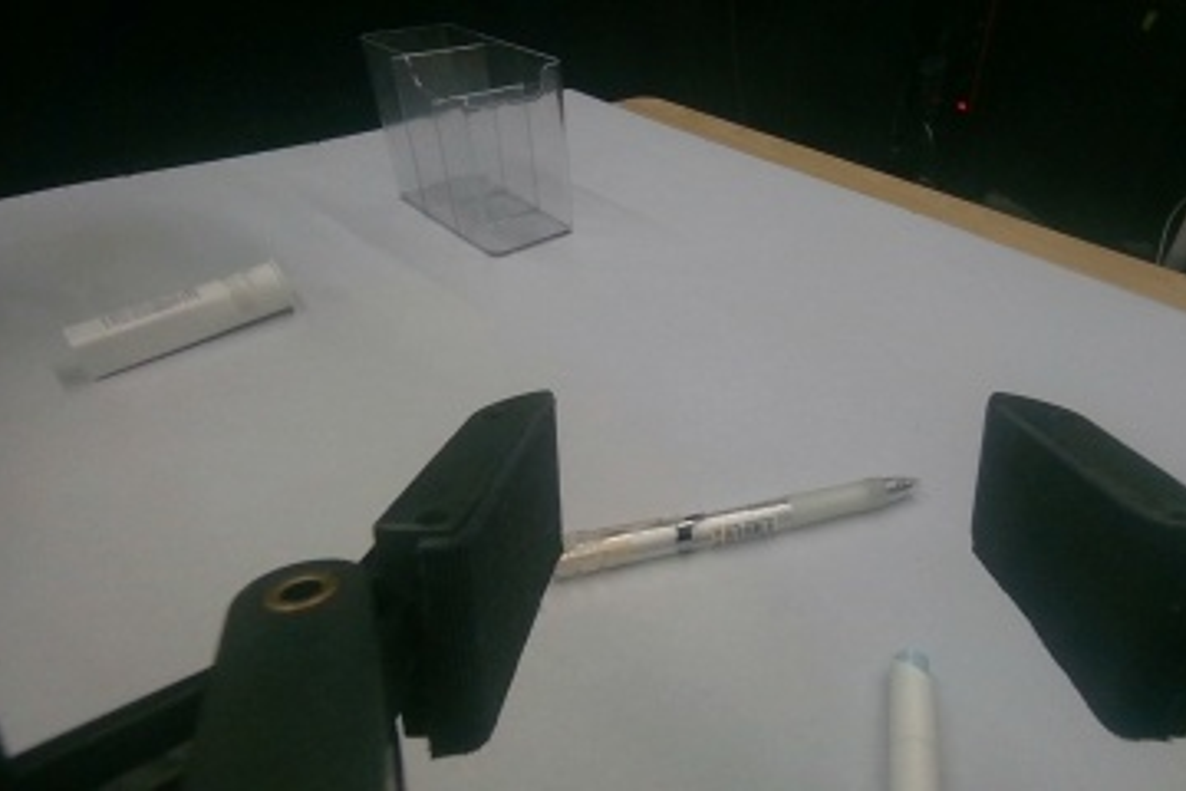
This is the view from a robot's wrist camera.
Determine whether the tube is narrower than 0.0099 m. no
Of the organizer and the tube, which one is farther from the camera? the organizer
